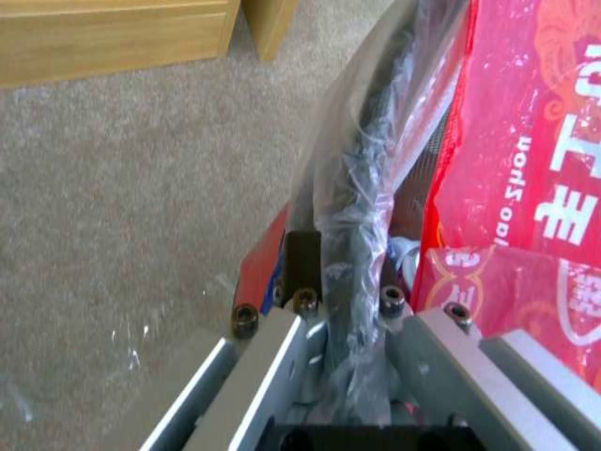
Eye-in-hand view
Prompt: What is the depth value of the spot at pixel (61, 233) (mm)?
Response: 346 mm

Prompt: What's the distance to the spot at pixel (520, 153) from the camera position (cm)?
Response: 10.8 cm

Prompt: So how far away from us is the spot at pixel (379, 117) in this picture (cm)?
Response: 11.0 cm

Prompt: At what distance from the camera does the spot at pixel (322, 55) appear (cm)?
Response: 58.5 cm

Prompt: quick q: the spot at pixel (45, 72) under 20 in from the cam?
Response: yep

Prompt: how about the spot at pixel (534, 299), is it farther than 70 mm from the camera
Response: yep

